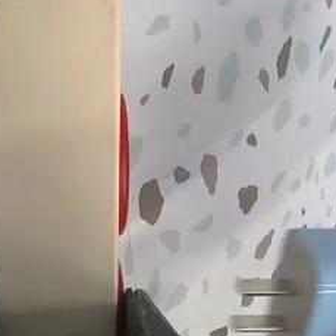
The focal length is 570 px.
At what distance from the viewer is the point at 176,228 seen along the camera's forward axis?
239 millimetres

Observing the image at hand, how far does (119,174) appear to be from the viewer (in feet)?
0.427

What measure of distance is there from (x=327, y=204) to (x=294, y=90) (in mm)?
101

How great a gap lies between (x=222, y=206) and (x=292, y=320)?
10.8 centimetres

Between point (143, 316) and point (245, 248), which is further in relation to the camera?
point (245, 248)

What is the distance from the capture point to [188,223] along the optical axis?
24.6cm

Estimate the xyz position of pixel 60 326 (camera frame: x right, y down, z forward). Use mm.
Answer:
(-24, 36, 126)

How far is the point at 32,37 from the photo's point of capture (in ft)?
0.355

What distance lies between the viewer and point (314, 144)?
33.6 cm

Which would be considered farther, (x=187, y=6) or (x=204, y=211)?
(x=204, y=211)

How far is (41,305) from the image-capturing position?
124 millimetres

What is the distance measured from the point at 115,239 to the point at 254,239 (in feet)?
0.607

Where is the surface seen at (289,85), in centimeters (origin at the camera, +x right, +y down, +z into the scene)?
(5.9, -4.0, 29.7)

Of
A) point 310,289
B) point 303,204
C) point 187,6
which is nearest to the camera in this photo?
point 310,289

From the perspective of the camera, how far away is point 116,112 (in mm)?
116

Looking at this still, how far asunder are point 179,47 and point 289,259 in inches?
3.64

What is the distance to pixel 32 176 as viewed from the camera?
0.378 ft

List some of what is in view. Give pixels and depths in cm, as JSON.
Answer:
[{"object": "socket", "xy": [50, 141], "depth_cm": 11.4}]
